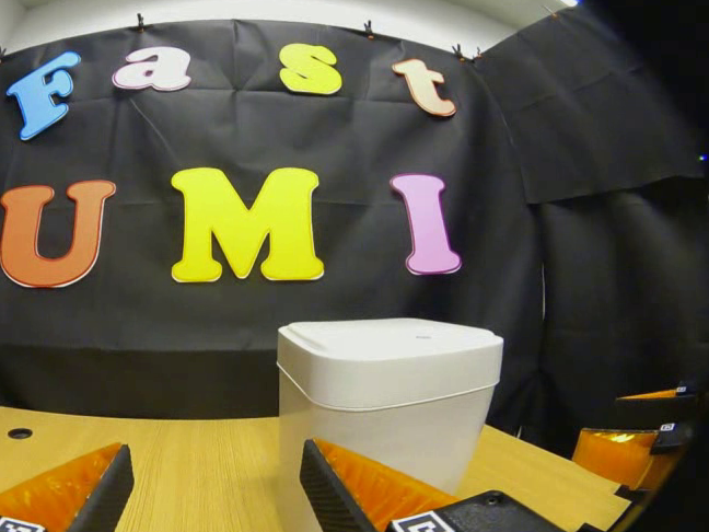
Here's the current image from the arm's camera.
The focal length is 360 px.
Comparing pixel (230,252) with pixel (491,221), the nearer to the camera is pixel (230,252).
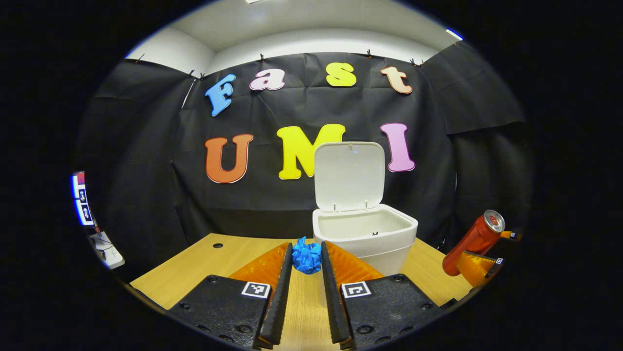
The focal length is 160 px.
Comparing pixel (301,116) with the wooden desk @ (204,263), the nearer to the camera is the wooden desk @ (204,263).
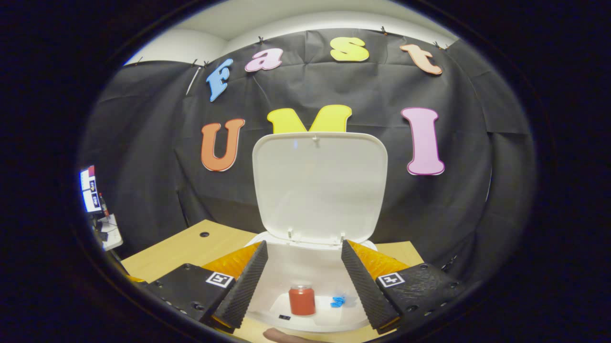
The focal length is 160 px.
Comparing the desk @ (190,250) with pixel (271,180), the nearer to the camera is pixel (271,180).
